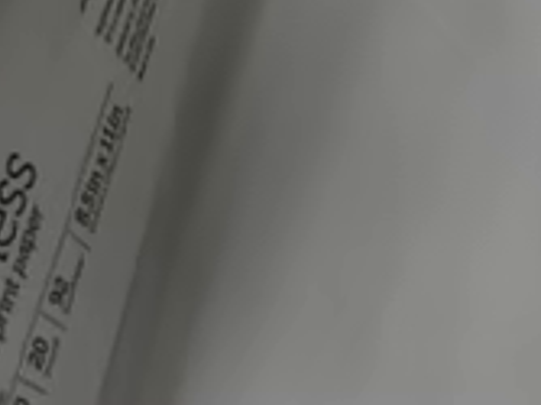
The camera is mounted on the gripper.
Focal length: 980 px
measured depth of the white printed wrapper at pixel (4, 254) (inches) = 6
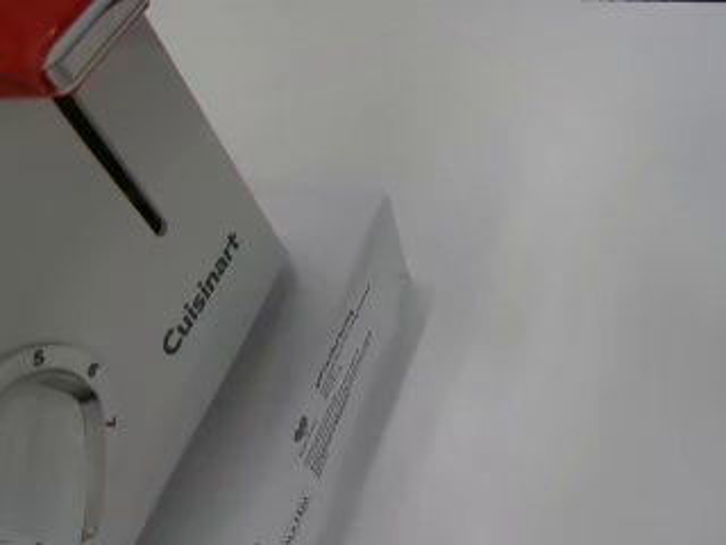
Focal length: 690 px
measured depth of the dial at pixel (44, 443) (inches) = 6
